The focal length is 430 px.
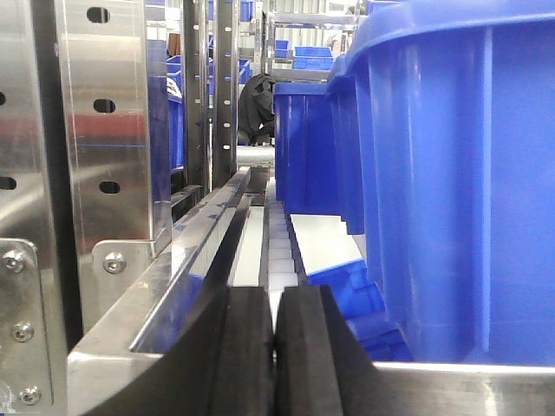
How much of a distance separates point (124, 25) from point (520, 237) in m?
0.227

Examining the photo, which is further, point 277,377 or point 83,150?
point 83,150

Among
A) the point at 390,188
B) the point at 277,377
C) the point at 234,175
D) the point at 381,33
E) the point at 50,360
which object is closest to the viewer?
the point at 277,377

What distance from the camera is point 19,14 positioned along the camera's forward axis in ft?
0.783

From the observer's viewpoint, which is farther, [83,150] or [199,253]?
[199,253]

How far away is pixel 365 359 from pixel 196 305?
0.628ft

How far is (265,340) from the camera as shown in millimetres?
85

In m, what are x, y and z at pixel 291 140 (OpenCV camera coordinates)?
(0.031, -0.060, 0.539)

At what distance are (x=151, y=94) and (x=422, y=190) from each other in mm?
163

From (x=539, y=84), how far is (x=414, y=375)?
0.132 metres

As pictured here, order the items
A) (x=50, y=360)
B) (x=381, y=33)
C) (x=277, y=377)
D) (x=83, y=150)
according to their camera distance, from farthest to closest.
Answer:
(x=50, y=360), (x=83, y=150), (x=381, y=33), (x=277, y=377)

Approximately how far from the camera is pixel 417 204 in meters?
0.196

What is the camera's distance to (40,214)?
262 mm

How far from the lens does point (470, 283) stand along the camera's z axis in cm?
19.7

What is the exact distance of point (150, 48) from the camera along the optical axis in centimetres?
25.3

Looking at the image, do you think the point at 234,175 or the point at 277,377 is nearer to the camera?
the point at 277,377

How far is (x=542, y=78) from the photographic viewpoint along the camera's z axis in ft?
0.560

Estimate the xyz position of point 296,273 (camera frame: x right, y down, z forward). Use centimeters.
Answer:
(2.3, 6.9, 34.7)

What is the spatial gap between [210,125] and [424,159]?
0.765 meters

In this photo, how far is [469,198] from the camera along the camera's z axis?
0.613ft

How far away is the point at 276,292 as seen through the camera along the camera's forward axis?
278mm

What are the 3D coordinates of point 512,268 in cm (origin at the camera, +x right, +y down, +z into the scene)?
(10.9, 3.6, 19.2)

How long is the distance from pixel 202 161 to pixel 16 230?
0.639m
